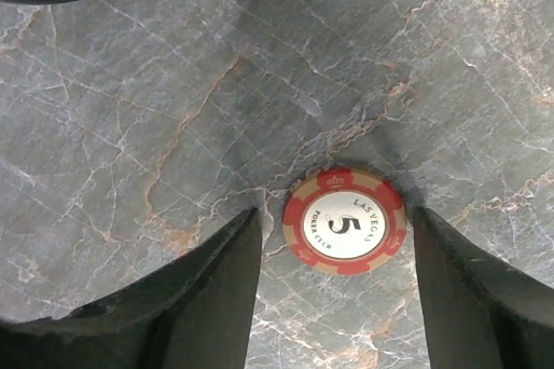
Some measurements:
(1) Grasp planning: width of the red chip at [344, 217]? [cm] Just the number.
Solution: 3.8
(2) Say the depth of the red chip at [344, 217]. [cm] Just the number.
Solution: 14.6
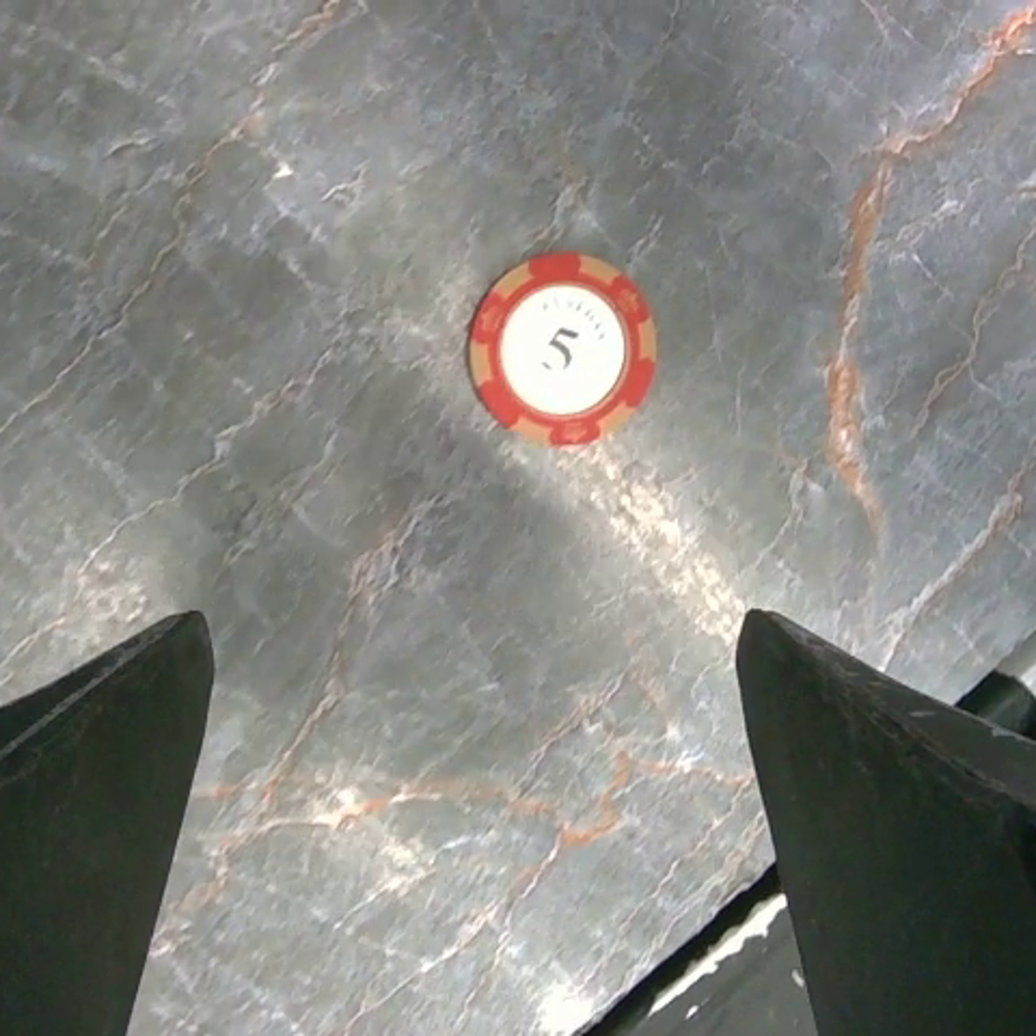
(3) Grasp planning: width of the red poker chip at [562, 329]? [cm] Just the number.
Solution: 3.9
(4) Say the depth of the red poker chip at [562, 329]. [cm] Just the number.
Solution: 19.5
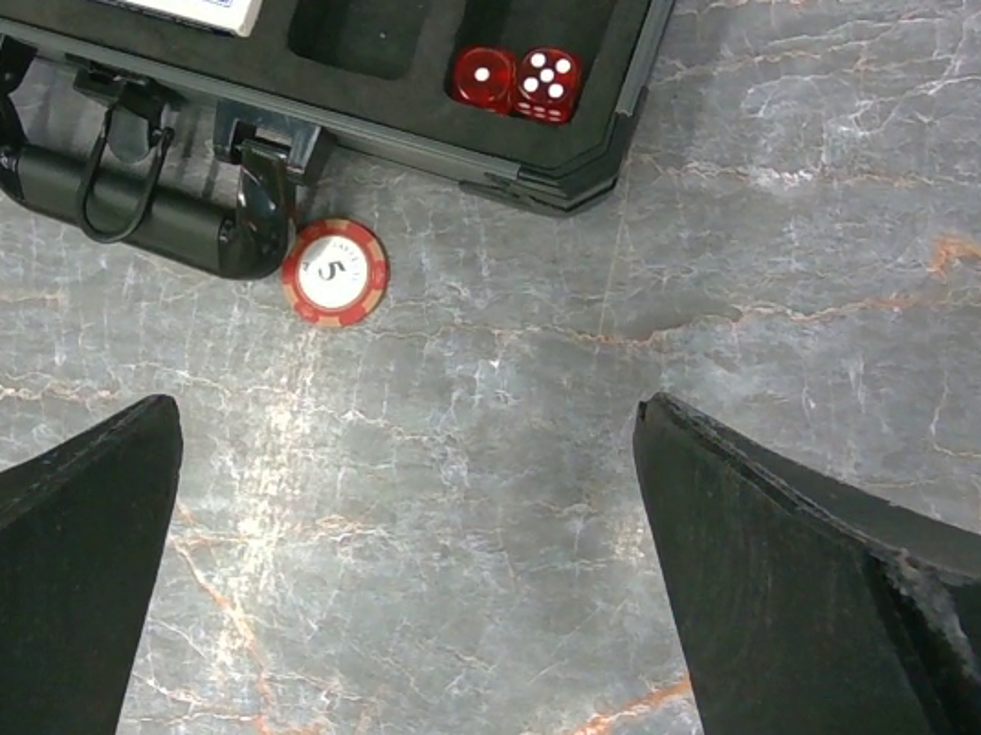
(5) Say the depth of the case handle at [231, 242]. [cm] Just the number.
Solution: 27.6
